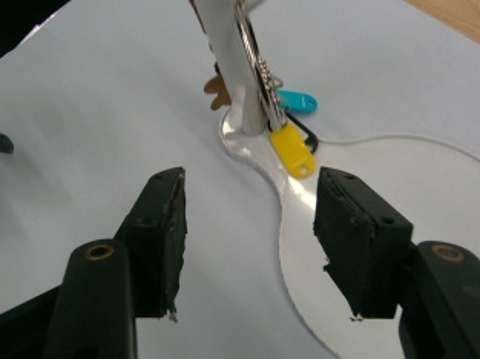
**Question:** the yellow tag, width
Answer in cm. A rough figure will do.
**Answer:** 2 cm

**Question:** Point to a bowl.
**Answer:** not in this picture

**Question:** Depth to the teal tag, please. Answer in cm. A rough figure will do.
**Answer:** 28 cm

